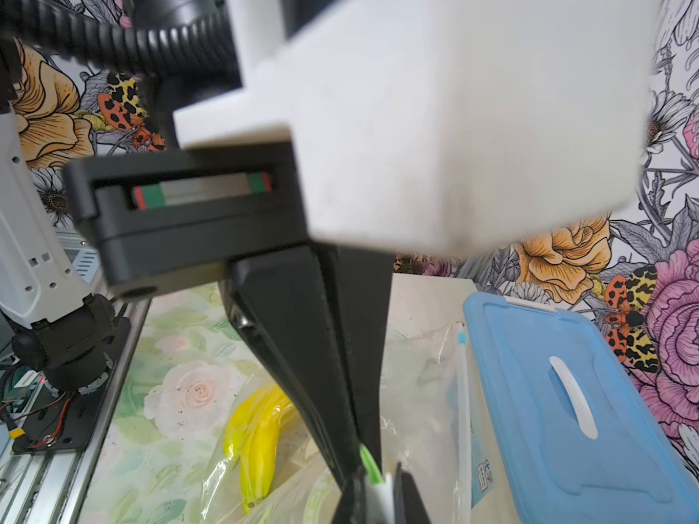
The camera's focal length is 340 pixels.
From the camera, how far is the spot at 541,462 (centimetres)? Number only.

33.7

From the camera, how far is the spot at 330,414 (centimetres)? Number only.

11.0

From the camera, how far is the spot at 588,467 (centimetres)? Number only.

34.4

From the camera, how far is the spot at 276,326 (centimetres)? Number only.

10.2

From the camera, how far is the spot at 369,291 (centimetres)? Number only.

11.6

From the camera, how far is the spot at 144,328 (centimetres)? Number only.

57.0

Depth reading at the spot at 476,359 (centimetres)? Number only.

43.4

